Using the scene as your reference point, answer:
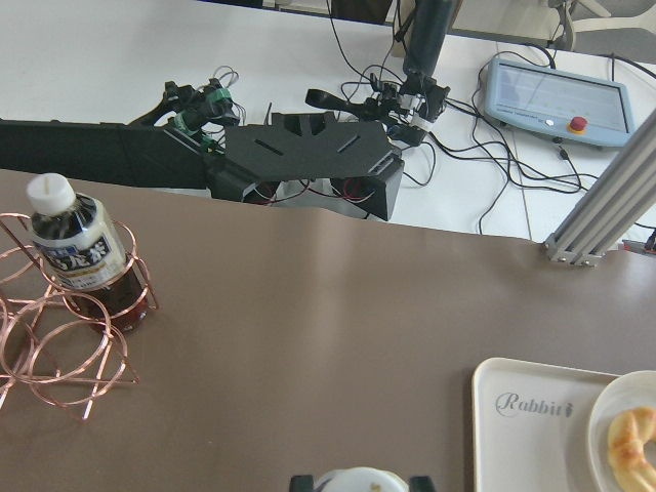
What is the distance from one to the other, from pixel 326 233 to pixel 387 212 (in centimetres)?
15.7

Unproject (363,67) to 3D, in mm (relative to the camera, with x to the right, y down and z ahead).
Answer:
(76, -399, 1046)

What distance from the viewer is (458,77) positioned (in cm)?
104.9

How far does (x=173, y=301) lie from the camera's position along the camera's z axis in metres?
0.559

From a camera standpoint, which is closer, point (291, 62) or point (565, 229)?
point (565, 229)

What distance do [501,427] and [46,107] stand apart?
92.4 centimetres

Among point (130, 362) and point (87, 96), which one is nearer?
point (130, 362)

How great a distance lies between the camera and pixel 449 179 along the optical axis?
0.867 meters

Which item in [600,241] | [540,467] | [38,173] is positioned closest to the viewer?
[540,467]

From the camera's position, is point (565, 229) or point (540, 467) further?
point (565, 229)

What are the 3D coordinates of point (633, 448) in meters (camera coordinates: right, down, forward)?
(0.306, 0.200, 0.475)

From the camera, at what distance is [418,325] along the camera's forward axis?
569mm

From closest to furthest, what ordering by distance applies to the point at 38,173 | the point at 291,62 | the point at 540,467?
the point at 540,467
the point at 38,173
the point at 291,62

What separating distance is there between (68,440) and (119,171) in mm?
399

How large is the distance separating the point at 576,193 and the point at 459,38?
1.662 ft

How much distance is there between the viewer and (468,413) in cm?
51.3

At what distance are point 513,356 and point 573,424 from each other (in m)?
0.092

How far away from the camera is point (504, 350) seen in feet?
1.835

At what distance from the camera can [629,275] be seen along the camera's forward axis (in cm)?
63.7

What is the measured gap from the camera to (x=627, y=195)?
0.533 meters

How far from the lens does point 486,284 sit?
61.0cm

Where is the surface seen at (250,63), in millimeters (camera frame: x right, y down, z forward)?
(-167, -398, 1020)

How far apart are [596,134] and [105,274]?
89.8cm
